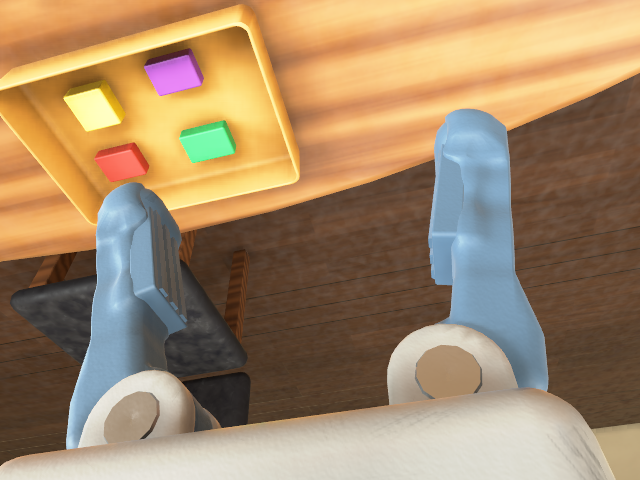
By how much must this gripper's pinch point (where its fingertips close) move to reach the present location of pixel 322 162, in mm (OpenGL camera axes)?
(9, 63, -337)

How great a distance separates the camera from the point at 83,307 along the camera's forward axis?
3.675 ft

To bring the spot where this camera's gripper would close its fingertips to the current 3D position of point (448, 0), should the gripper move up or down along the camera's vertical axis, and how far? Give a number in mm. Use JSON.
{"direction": "up", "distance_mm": 175}

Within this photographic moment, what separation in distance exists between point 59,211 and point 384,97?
14.58 inches

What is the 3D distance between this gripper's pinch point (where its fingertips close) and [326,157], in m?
0.34

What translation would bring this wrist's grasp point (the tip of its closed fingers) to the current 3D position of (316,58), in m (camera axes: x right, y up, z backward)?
(0.003, 0.140, -0.262)

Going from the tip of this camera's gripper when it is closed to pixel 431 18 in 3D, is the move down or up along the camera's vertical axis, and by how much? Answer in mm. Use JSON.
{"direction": "up", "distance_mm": 165}

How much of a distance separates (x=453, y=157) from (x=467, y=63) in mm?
339

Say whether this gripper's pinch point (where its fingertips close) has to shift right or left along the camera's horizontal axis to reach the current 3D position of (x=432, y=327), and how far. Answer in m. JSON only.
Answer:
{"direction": "right", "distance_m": 0.024}

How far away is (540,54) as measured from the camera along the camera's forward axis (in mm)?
389

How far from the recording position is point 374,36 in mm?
373

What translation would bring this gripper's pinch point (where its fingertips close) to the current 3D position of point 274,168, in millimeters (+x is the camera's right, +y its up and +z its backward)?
(-39, 54, -320)

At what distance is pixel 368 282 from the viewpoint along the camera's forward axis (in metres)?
1.81

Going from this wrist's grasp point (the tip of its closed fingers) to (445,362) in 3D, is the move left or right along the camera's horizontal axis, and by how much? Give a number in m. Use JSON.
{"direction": "right", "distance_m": 0.025}

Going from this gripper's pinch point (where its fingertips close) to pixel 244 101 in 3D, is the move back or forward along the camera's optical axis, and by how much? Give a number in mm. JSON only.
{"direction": "forward", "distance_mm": 284}

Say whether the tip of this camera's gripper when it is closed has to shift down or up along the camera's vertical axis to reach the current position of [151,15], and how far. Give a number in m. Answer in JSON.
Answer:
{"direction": "up", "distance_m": 0.162}

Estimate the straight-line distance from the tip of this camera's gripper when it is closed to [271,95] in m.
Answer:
0.26

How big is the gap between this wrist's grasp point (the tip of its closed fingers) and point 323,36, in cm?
29.3

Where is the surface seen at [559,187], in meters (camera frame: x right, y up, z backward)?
(0.808, 0.177, -1.500)

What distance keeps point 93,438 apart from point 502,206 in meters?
0.08
